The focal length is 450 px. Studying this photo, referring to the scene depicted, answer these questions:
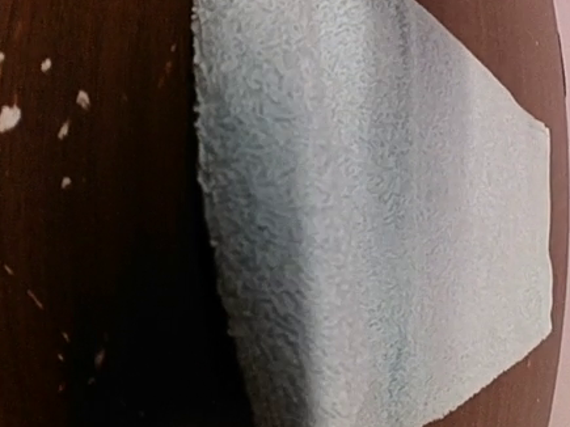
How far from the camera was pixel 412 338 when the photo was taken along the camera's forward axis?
0.504 feet

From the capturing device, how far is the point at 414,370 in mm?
156

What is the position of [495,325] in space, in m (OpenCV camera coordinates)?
(0.114, 0.062, 0.219)

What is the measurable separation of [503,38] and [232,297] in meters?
0.260

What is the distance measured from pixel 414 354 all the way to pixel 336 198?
77 mm

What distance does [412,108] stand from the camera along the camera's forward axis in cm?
15.2

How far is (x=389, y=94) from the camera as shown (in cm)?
14.2

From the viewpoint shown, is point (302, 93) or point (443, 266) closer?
point (302, 93)

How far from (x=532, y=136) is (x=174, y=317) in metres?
0.267

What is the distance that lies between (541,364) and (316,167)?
1.223 ft

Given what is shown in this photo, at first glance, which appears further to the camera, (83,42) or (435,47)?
(435,47)

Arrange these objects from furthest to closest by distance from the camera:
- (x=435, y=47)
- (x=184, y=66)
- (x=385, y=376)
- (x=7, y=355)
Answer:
(x=435, y=47) → (x=385, y=376) → (x=184, y=66) → (x=7, y=355)

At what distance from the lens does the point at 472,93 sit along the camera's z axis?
0.194 meters

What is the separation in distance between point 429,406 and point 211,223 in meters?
0.129

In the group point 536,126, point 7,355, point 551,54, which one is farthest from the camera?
point 551,54

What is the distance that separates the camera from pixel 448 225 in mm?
173

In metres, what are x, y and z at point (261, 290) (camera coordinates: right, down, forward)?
(-0.005, 0.017, 0.101)

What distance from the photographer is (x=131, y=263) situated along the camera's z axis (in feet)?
0.287

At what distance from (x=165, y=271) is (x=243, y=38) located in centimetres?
5.6

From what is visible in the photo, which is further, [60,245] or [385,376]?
[385,376]

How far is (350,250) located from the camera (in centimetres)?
12.3

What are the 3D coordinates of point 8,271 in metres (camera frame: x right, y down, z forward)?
(-0.050, 0.011, 0.070)

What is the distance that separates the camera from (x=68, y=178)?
3.06 inches
